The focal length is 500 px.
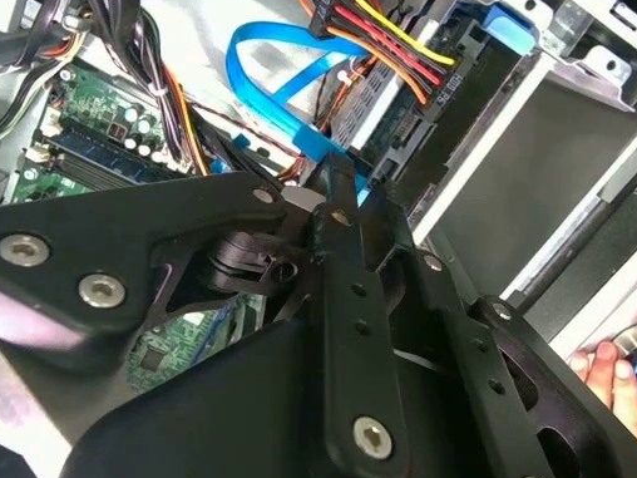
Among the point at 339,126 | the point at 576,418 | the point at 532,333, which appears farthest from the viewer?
the point at 339,126

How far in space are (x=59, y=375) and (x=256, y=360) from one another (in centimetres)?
2.8

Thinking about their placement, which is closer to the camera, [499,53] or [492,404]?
[492,404]

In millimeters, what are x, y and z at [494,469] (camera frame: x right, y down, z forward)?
(25, 32, 70)

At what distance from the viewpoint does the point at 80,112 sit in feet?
1.005

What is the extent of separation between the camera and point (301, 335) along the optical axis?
88 millimetres

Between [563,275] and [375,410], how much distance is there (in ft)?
0.456

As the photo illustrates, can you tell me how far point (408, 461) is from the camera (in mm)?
66

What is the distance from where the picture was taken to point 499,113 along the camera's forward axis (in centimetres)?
17.3

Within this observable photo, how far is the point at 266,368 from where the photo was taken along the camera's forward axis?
0.258 ft

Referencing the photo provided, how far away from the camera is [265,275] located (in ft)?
0.376

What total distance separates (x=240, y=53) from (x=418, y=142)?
0.572 feet

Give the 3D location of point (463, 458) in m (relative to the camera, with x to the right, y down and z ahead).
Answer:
(0.023, 0.034, 0.078)

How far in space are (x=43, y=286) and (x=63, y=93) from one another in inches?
10.62

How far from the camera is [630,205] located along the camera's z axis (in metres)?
0.169

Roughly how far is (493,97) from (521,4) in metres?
0.031

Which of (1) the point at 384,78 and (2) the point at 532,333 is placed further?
(1) the point at 384,78

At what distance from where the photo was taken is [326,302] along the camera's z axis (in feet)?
0.287

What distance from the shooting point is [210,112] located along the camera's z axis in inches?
12.74

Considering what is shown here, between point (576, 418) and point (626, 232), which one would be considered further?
point (626, 232)

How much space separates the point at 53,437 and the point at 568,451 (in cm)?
9.2

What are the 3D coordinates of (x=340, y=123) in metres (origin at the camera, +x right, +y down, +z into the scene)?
(0.010, -0.053, 0.225)

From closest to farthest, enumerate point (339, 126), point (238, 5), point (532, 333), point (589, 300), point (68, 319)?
point (68, 319) → point (532, 333) → point (589, 300) → point (339, 126) → point (238, 5)
